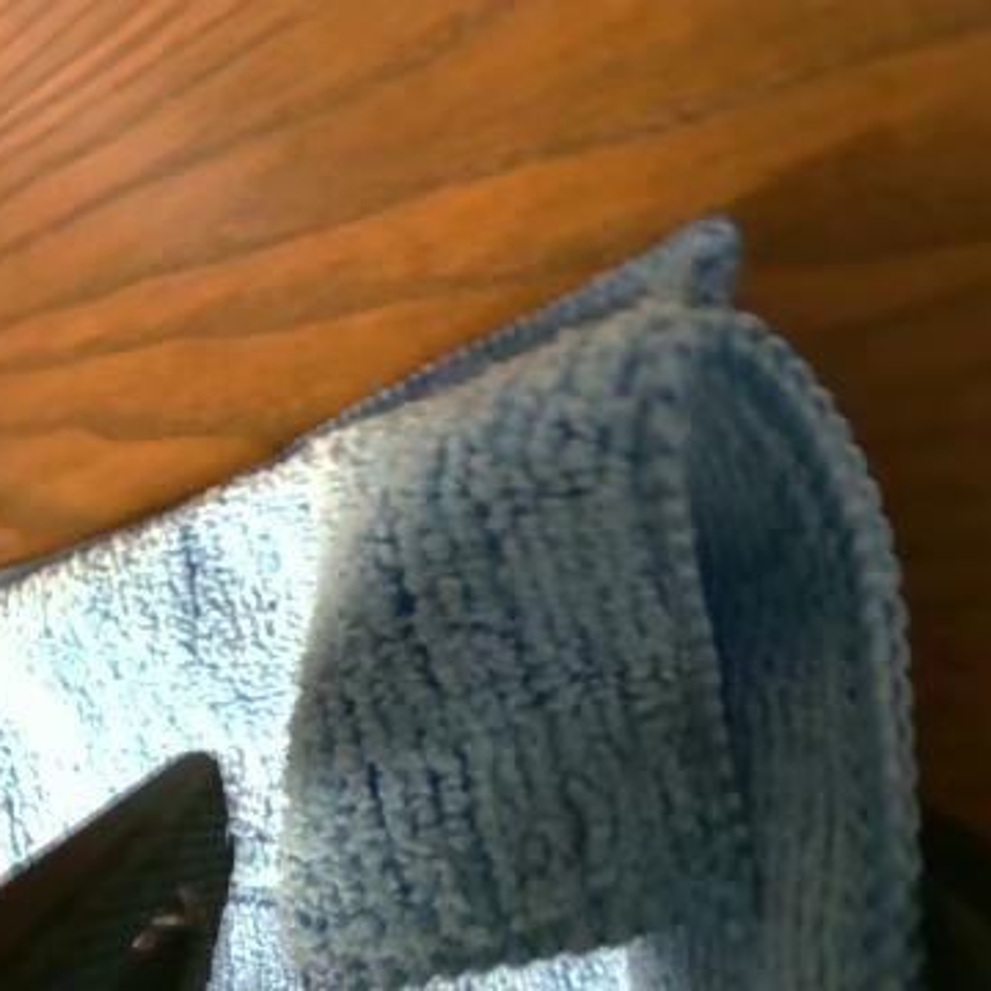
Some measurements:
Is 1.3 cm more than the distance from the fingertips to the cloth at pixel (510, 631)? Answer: No
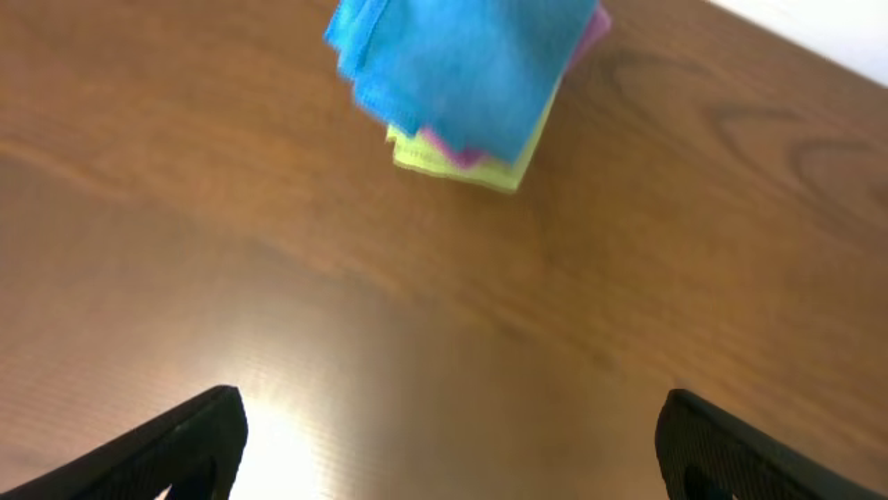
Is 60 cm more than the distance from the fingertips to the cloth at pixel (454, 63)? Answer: Yes
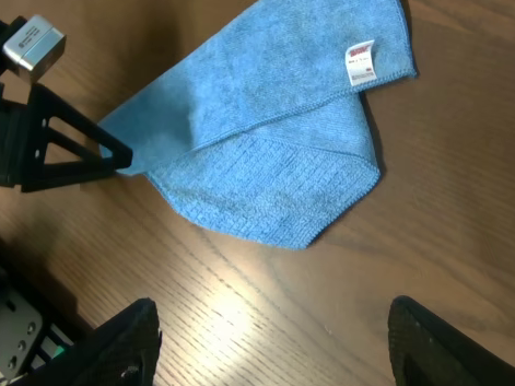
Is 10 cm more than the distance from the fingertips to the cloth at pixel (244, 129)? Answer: No
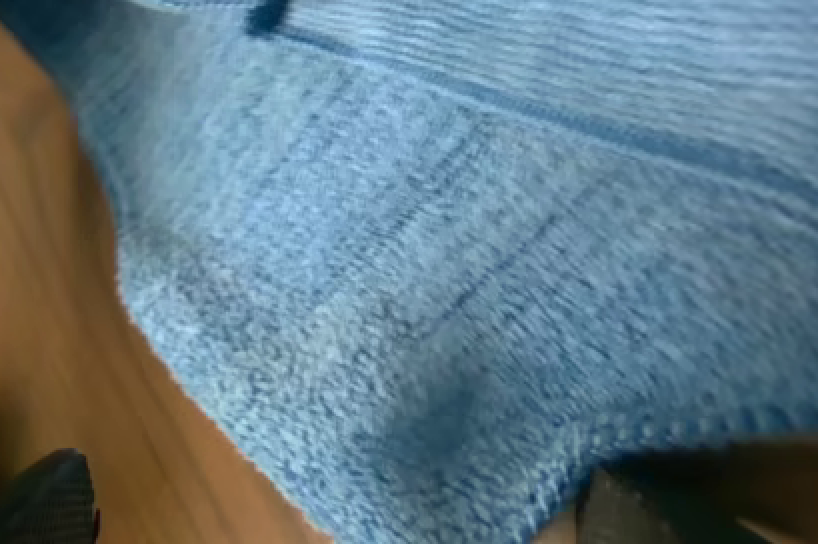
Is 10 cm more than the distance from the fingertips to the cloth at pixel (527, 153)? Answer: Yes
